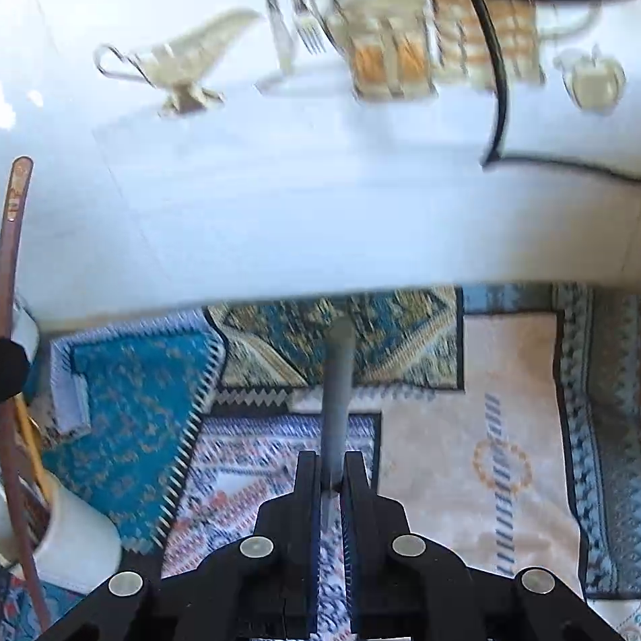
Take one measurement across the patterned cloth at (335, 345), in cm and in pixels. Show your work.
True size ~ 24.0 cm
Edge pixels: (228, 353), (460, 337)
Size in the image = sqrt((460 - 228)**2 + (353 - 337)**2) = 233 px
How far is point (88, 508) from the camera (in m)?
0.303
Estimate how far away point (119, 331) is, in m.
0.445
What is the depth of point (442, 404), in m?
0.353
